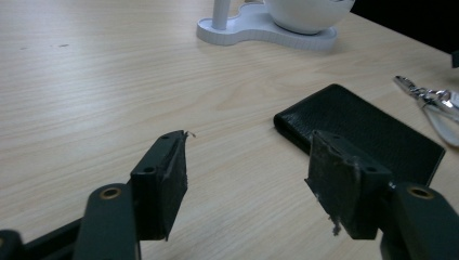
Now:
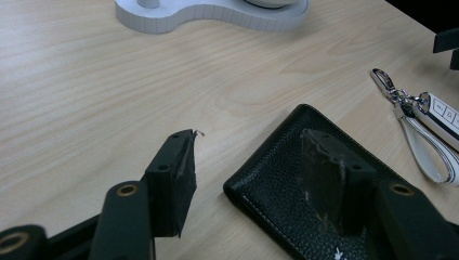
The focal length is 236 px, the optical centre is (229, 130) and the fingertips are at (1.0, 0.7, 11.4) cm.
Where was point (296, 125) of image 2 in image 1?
[328, 94]
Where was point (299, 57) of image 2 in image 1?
[329, 65]
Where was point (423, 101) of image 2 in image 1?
[444, 93]
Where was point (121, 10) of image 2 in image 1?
[201, 29]
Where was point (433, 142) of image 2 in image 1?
[455, 119]
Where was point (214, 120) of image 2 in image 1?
[265, 91]
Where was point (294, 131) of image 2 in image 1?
[327, 96]
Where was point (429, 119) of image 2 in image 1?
[450, 107]
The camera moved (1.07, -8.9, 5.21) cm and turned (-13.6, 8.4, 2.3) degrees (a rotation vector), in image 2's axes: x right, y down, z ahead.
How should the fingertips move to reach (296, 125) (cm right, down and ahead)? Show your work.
Same point in image 1: (328, 94)
Lens distortion: small
With the camera's turn undone = (328, 94) rotated by (13.6, -8.4, -2.3) degrees = (292, 33)
Disparity in y = 33 - 125 = -92 px
Pixels from centre = 33 - 130 = -97 px
Depth = (focal length × move down - pixels from centre × move ahead) / disparity = (236 × (-8.9) - (-97) × 5.21) / (-92) = (-2100.4 - (-505.37)) / (-92) = -1595.03 / (-92) = 17.3 cm
Right of the camera = (x - centre x) × depth / focal length = (296 - 229) × 17.3 / 236 = 4.9 cm
Down from the camera = (y - centre y) × depth / focal length = (125 - 130) × 17.3 / 236 = -0.4 cm
From the fingertips = (right, down, depth) - fingertips = (4.9, -0.4, 17.3) - (1.0, 0.7, 11.4) = (3.9, -1.1, 5.9) cm
Would closing now pinch that exact spot? no
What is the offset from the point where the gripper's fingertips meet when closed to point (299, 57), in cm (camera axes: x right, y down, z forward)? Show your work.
Same point in image 1: (329, 65)
Lens distortion: small
With the camera's turn undone = (329, 65) rotated by (13.6, -8.4, -2.3) degrees = (294, 1)
Disparity in y = 1 - 57 = -56 px
Pixels from centre = 1 - 130 = -129 px
Depth = (focal length × move down - pixels from centre × move ahead) / disparity = (236 × (-8.9) - (-129) × 5.21) / (-56) = (-2100.4 - (-672.09)) / (-56) = -1428.31 / (-56) = 25.5 cm
Right of the camera = (x - centre x) × depth / focal length = (299 - 229) × 25.5 / 236 = 7.6 cm
Down from the camera = (y - centre y) × depth / focal length = (57 - 130) × 25.5 / 236 = -7.9 cm
From the fingertips = (right, down, depth) - fingertips = (7.6, -7.9, 25.5) - (1.0, 0.7, 11.4) = (6.6, -8.6, 14.1) cm
Would closing now pinch that exact spot? no
